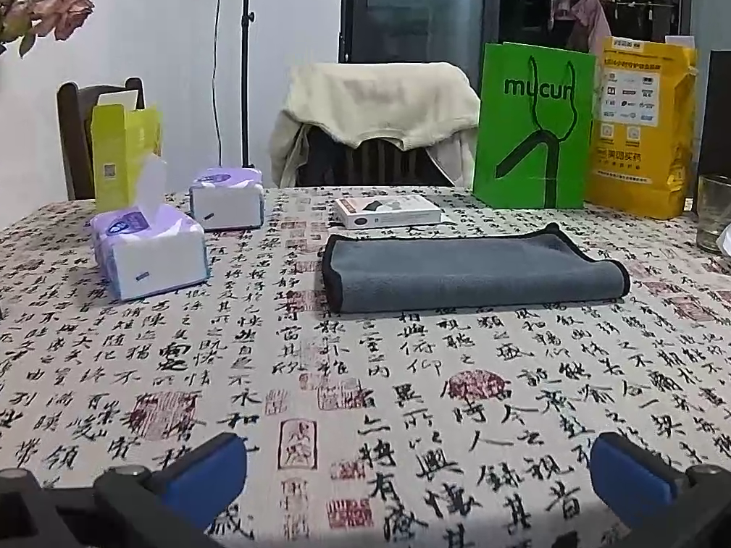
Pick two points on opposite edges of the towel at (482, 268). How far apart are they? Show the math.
Actual span ≈ 29.5 cm
Opposite edges: (321, 277), (619, 262)
Apparent span = √((619 - 321)² + (277 - 262)²) = 298 px
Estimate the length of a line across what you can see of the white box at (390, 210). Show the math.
Actual span ≈ 14.0 cm
Opposite edges: (336, 214), (439, 208)
Apparent span = √((439 - 336)² + (214 - 208)²) = 103 px
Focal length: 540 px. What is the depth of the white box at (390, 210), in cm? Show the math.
Distance = focal length · actual span / apparent span = 540 · 14.0 / 103 = 73.4 cm
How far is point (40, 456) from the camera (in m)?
0.260
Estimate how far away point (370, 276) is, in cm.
46.8
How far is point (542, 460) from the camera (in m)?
0.298
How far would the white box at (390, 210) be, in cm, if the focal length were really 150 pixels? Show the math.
Distance = focal length · actual span / apparent span = 150 · 14.0 / 103 = 20.4 cm
